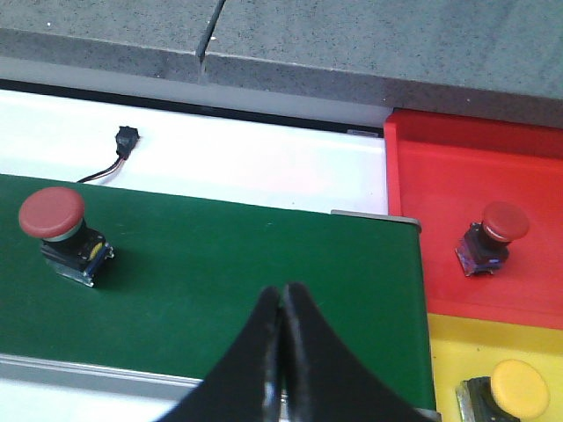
Lateral offset, tool tip to the yellow button at x=521, y=393? Answer: 15.4 cm to the right, approximately.
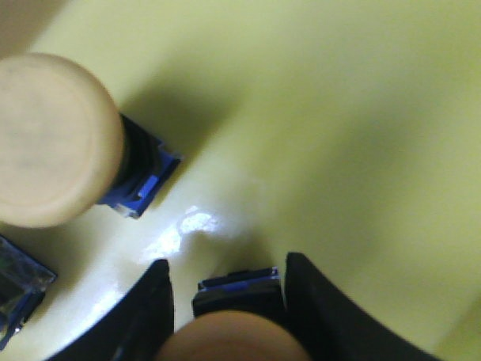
Lateral offset, tool tip to the yellow button at x=49, y=132? Answer: 4.0 cm to the left, approximately.
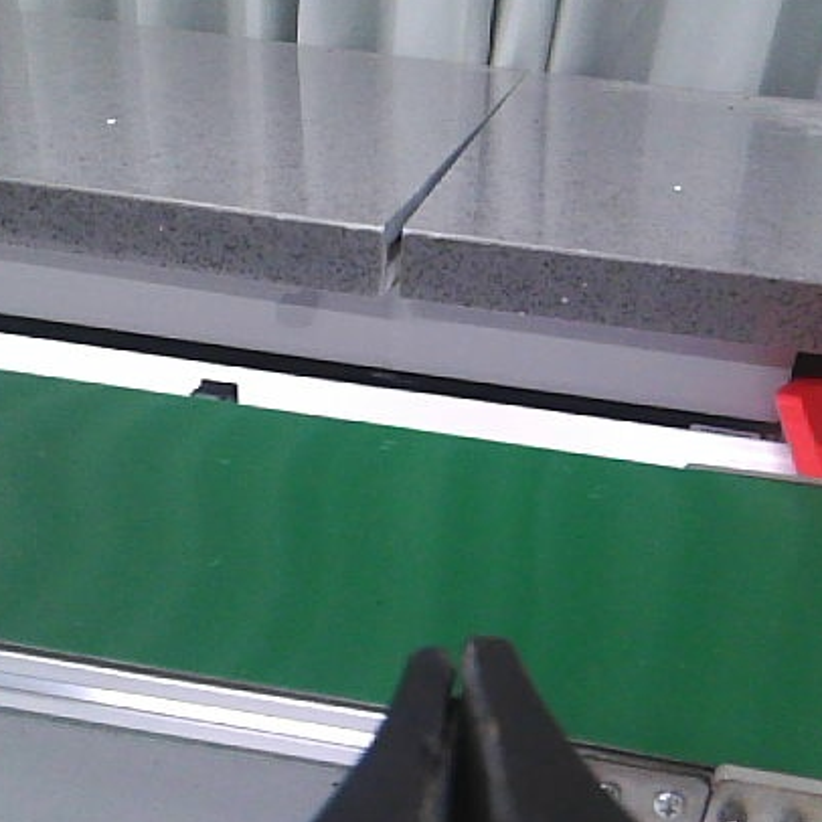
Lateral offset, tool tip to the green conveyor belt? Answer: 6.9 cm to the right, approximately.
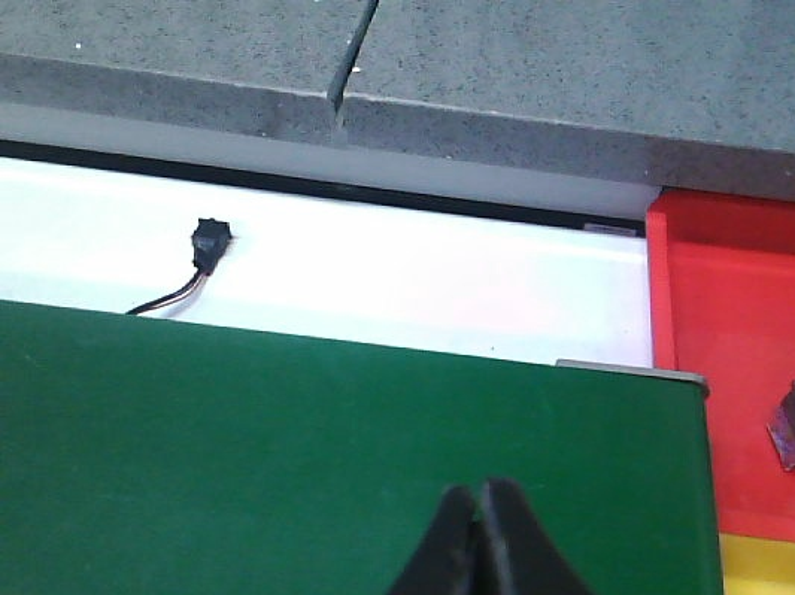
Lateral offset, tool tip to the yellow tray at x=786, y=589? Answer: 15.7 cm to the right, approximately.
